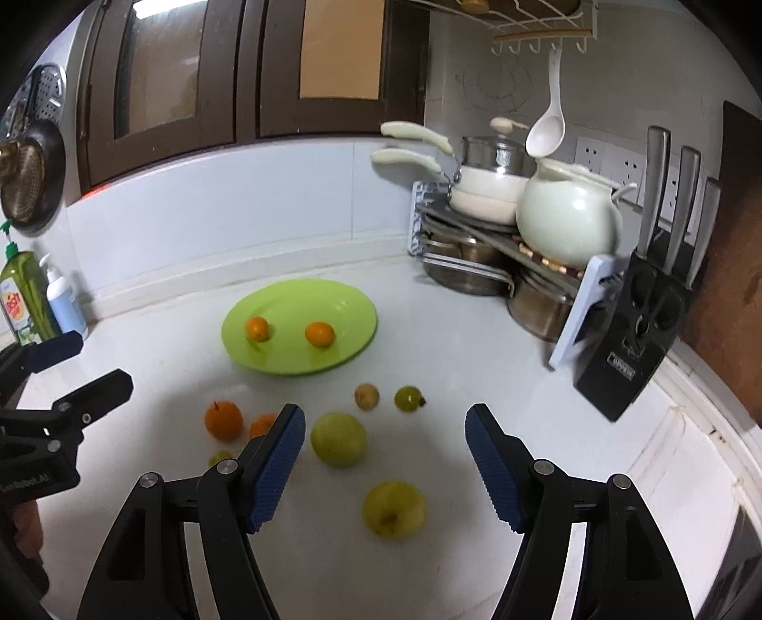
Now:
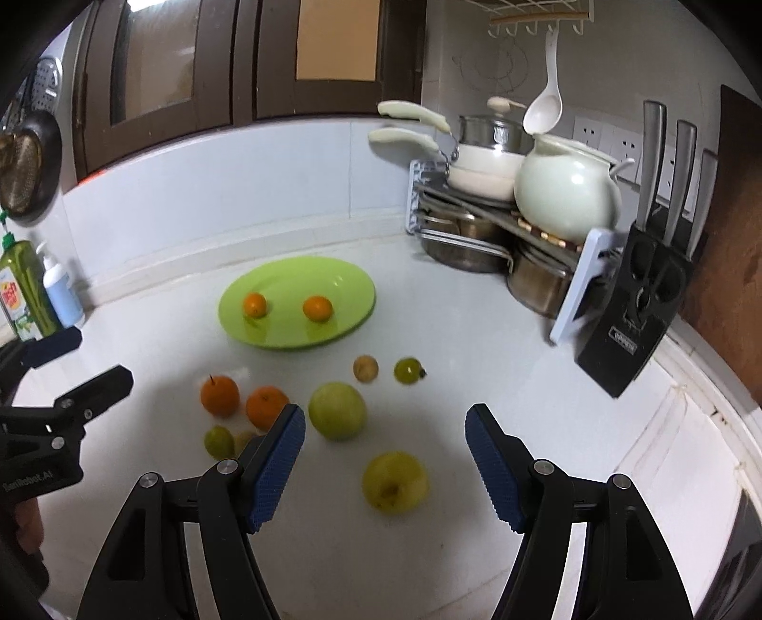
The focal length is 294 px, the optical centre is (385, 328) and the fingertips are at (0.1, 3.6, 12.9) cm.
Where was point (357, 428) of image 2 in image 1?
[358, 455]
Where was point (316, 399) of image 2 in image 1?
[318, 427]
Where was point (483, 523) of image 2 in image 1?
[480, 541]
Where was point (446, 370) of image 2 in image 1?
[447, 395]
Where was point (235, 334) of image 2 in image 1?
[238, 357]
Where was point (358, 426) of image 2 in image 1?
[359, 454]
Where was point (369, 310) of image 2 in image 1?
[371, 336]
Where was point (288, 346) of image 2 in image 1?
[290, 371]
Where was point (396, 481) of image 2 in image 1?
[395, 510]
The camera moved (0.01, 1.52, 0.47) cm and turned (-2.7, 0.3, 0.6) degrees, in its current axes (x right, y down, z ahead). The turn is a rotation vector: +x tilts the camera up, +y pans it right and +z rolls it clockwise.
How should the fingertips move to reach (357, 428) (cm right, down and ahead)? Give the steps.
Match in image 1: (358, 455)
Lens distortion: too large to triangulate
Estimated depth: about 23.5 cm
Right of the camera: about -2.3 cm
Down from the camera: about 8.3 cm
Offset = (right, down, depth) - fingertips = (-2.3, 8.3, 23.5) - (0.1, 3.6, 12.9) = (-2.4, 4.7, 10.6) cm
Is that point where the fingertips would close? no
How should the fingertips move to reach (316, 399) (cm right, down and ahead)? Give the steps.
Match in image 1: (318, 427)
Lens distortion: too large to triangulate
Estimated depth: about 23.2 cm
Right of the camera: about -5.6 cm
Down from the camera: about 5.9 cm
Offset = (right, down, depth) - fingertips = (-5.6, 5.9, 23.2) - (0.1, 3.6, 12.9) = (-5.7, 2.3, 10.3) cm
Is that point where the fingertips would close? no
